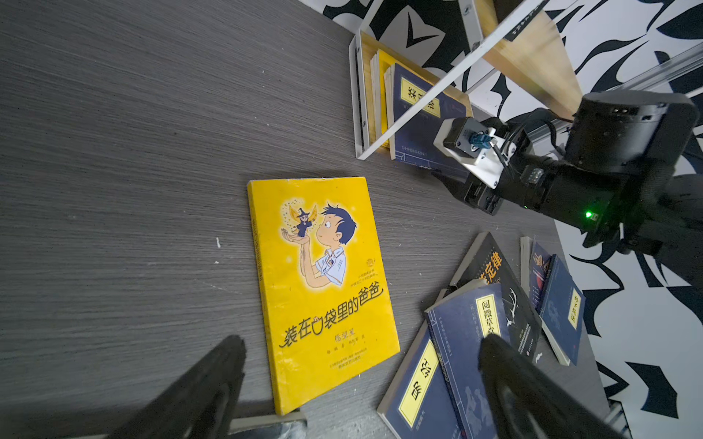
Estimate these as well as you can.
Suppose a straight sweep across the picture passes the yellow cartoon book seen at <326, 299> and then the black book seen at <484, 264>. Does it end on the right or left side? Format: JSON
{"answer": "right"}

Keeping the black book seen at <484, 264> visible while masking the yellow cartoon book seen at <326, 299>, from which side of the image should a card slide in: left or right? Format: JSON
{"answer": "left"}

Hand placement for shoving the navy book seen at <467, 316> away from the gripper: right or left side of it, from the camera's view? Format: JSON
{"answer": "left"}

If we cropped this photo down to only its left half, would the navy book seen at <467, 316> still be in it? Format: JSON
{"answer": "no"}

